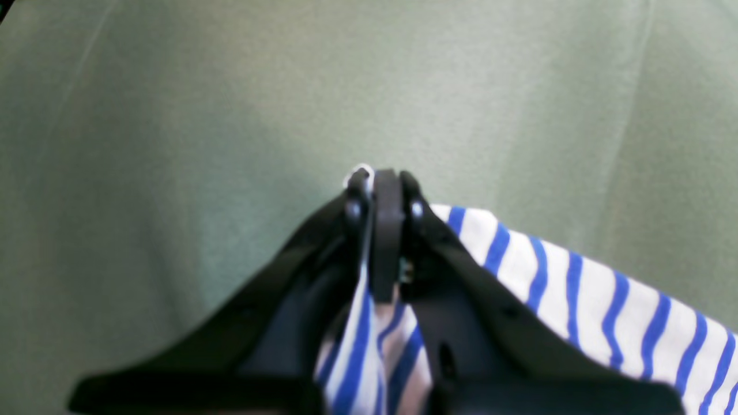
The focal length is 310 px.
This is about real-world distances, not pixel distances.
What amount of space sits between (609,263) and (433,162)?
0.269ft

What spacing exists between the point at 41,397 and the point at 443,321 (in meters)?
0.166

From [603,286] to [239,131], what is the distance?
6.55 inches

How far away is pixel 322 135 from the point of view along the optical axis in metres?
0.140

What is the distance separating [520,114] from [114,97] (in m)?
0.188

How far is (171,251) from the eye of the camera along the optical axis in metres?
0.132

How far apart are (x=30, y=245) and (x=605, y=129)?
0.257m

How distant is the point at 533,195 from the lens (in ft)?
0.434

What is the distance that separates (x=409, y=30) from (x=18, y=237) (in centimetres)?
20.0

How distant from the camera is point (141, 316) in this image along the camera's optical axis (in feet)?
0.418

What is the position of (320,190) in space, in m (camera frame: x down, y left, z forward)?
(-0.009, 0.023, 0.135)

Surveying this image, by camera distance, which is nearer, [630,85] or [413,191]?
[413,191]

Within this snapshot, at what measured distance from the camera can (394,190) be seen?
103mm

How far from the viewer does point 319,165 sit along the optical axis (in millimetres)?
137

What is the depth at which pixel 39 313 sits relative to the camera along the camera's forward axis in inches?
5.07

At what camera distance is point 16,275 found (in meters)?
0.132

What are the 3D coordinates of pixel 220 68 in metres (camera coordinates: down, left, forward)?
(-0.068, 0.073, 0.148)

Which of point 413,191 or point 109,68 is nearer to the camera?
point 413,191

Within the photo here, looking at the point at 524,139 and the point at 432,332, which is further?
the point at 524,139

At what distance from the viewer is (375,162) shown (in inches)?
5.39

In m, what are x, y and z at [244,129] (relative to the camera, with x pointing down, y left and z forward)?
(-0.036, 0.059, 0.141)
